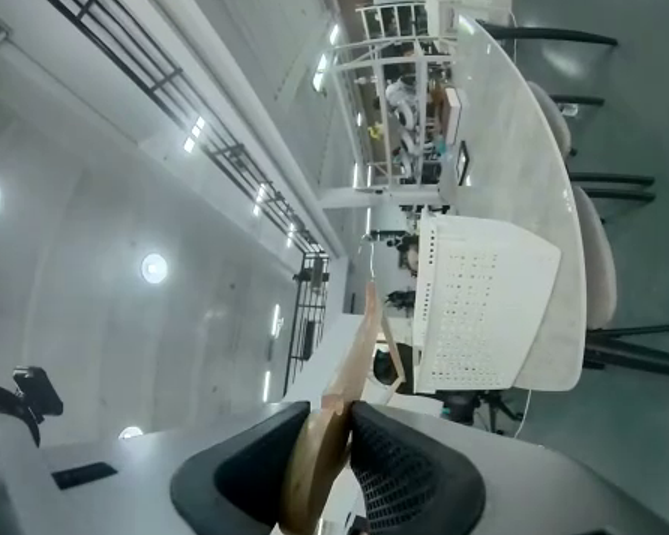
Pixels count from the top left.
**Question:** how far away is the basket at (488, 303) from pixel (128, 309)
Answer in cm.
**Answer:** About 562.2 centimetres, straight-line.

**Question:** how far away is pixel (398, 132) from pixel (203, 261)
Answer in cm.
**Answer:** About 537.6 centimetres, straight-line.

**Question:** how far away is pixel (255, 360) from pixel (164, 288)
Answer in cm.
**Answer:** About 406.4 centimetres, straight-line.

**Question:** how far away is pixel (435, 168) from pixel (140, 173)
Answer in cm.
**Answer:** About 561.1 centimetres, straight-line.

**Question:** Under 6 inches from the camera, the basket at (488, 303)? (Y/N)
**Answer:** N

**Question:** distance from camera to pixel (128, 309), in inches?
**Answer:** About 143.2 inches from the camera.

